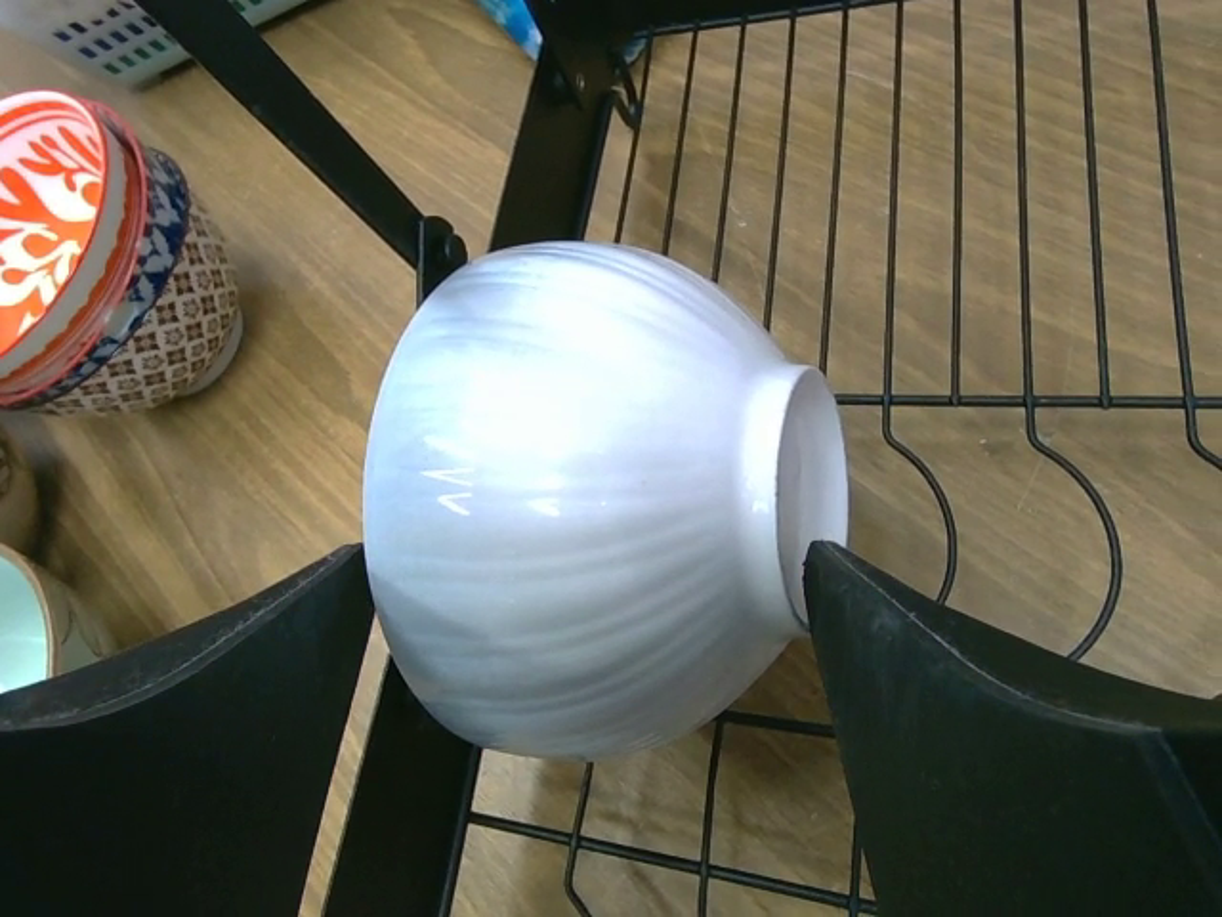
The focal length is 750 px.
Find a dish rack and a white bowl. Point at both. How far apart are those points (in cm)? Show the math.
Dish rack: pixel (554, 142), depth ≈ 23.0 cm
White bowl: pixel (573, 499), depth ≈ 12.1 cm
Offset across the image ≈ 10.5 cm
Depth offset = 23.0 - 12.1 = 10.9 cm
Distance = √(offset across the image² + depth offset²) = √(10.5² + 10.9²) = 15.1 cm
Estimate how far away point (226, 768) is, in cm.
9.3
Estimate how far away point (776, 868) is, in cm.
19.9
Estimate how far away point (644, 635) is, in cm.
12.6
